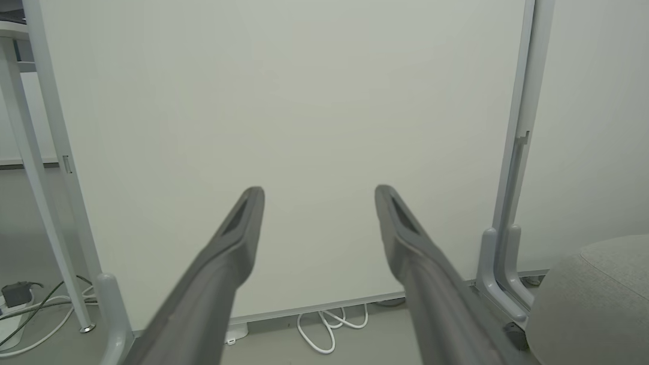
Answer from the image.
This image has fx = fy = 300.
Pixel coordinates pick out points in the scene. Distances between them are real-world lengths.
Input: Length of the straight line joining pixel (448,124) and pixel (512,28)? Answer in a sentence.
Output: Taking depth into account, pixel (448,124) and pixel (512,28) are 0.253 m apart.
Input: For this image, is pixel (597,160) less than 0.4 m away from the camera?
Output: no
Input: Give me the direct distance from pixel (597,160) to pixel (548,61). Answer in a sentence.
Output: A straight line from pixel (597,160) to pixel (548,61) would be 0.342 m long.
Input: Tell me if pixel (448,124) is nearer to the camera than 0.5 m.
Output: no
Input: Measure pixel (394,139) to pixel (65,142), straight line. Answer in a sentence.
Output: Pixel (65,142) lies at a distance from pixel (394,139) of about 0.668 m.
Input: Could you estimate how far pixel (616,9) is from the camera? Answer in a sentence.
Output: The picture puts pixel (616,9) at a depth of 0.644 m.
